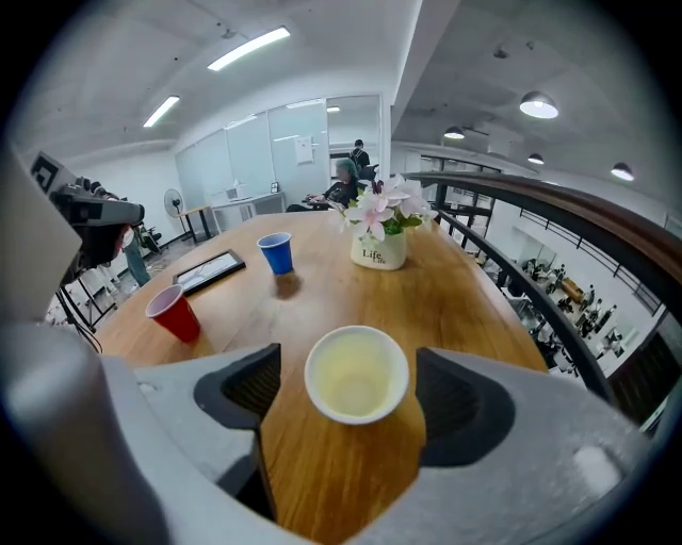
- Length of the straight line joining pixel (268, 125) and pixel (467, 258)?
1) 1.7m
2) 3.8m
3) 5.7m
4) 2.5m
- 2
- Of the two, pixel (268, 125) and pixel (305, 415), which one is farther back?
1) pixel (305, 415)
2) pixel (268, 125)
- 2
- Please report the distance between the lens and pixel (253, 147).
1) 1.8m
2) 2.6m
- 2
- Estimate the extra distance from the camera to pixel (483, 224) compared with pixel (211, 228).
1) 5.2m
2) 2.8m
3) 1.5m
4) 0.8m
- 3
- What distance separates pixel (467, 258) from the camera?
1) 0.4m
2) 0.2m
- 1
- What distance separates pixel (301, 130) from the camera?
1) 2.3m
2) 1.5m
- 1
